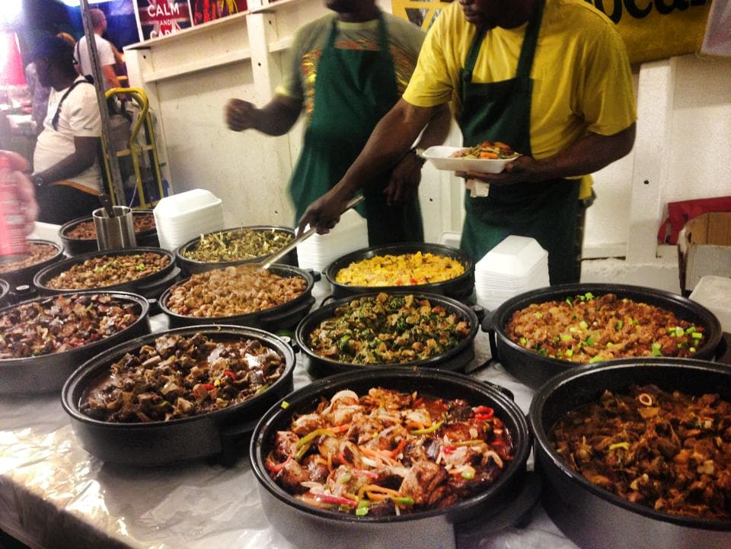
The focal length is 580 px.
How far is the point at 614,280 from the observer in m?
3.14

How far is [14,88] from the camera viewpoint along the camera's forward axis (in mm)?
4047

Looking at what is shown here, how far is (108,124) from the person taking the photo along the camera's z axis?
3.67 metres

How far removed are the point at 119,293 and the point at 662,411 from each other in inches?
81.6

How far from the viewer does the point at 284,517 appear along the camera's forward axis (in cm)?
116

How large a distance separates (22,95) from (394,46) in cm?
339

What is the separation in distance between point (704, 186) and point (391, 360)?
2310mm

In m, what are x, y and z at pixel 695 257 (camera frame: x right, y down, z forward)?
(1.36, -0.07, 2.40)

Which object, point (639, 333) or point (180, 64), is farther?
point (180, 64)

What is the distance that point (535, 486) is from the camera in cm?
123

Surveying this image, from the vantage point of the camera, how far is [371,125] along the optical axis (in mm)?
3117

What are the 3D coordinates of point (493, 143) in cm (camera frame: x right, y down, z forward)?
(53, -54, 241)

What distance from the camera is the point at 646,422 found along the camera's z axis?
1354 mm

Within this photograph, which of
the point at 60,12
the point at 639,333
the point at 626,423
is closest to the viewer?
the point at 626,423

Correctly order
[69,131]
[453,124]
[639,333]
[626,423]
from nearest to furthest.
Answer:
[626,423] < [639,333] < [453,124] < [69,131]

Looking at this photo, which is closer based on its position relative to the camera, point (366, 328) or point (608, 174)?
point (366, 328)

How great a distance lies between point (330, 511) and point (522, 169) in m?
1.63

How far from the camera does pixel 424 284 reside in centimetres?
223

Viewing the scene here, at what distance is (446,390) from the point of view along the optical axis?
1.58m

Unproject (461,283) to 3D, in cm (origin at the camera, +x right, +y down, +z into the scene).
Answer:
(38, 3, 230)

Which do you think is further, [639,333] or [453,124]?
[453,124]

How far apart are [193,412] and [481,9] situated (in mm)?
1951

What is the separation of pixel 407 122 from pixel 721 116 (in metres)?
1.60
